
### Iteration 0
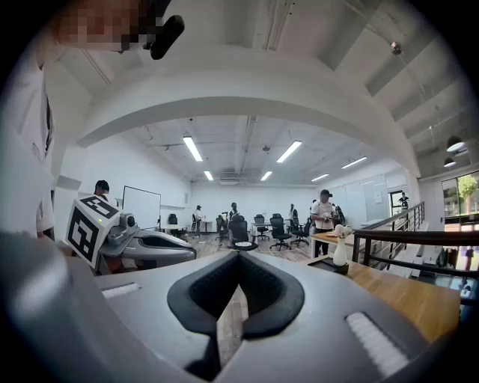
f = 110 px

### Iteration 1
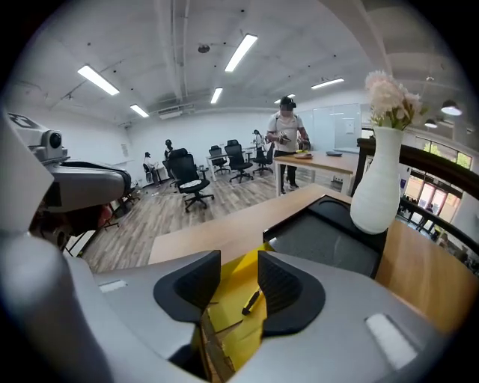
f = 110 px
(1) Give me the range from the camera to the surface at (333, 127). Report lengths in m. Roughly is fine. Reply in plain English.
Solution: The depth of the surface at (333, 127) is 3.3 meters.
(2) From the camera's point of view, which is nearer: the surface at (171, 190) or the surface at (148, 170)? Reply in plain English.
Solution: Looking at the surface at (171, 190) and the surface at (148, 170), what sits nearer the lens is the surface at (171, 190).
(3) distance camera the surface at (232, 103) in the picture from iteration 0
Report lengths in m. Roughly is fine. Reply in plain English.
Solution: From where the picture was taken, the surface at (232, 103) in the picture from iteration 0 is about 0.8 meters away.
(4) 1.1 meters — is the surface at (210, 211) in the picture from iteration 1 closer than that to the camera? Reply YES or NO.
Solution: NO
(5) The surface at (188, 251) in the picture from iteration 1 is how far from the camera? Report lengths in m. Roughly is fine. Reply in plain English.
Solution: The distance between the lens and the surface at (188, 251) in the picture from iteration 1 is 0.3 meters.
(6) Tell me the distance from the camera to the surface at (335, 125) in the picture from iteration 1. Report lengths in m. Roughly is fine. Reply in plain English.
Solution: Seen from the camera, the surface at (335, 125) in the picture from iteration 1 lies at a depth of 3.2 meters.
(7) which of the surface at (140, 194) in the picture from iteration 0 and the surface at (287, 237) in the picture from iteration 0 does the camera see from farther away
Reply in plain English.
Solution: Between the surface at (287, 237) in the picture from iteration 0 and the surface at (140, 194) in the picture from iteration 0, the one that lies farther from the camera is the surface at (287, 237) in the picture from iteration 0.
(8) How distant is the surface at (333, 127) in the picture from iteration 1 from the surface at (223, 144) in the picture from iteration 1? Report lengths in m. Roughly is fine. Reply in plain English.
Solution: The 3D distance between the surface at (223, 144) in the picture from iteration 1 and the surface at (333, 127) in the picture from iteration 1 comes to 4.8 meters.
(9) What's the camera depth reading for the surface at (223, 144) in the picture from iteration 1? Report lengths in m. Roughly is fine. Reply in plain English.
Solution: The estimated depth of the surface at (223, 144) in the picture from iteration 1 from the camera is 5.1 meters.
